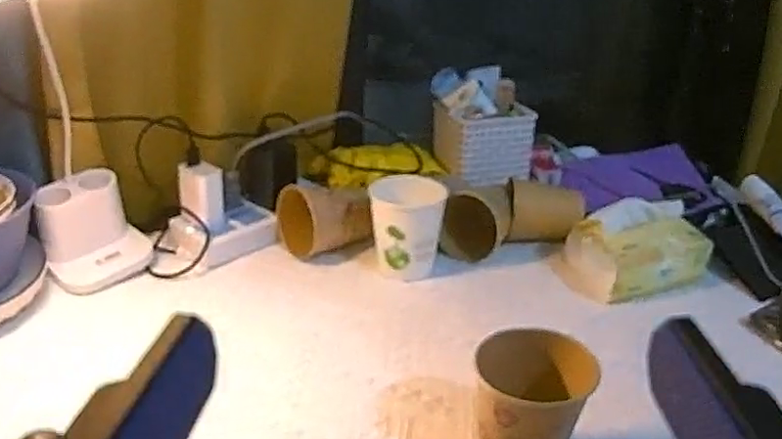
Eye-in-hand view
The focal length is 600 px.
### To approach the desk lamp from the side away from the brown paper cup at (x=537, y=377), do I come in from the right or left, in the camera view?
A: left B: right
A

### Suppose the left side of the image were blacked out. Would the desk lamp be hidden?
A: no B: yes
B

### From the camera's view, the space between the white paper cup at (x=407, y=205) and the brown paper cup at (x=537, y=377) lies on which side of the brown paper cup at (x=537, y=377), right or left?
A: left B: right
A

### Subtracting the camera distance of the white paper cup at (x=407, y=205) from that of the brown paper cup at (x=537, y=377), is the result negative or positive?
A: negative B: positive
A

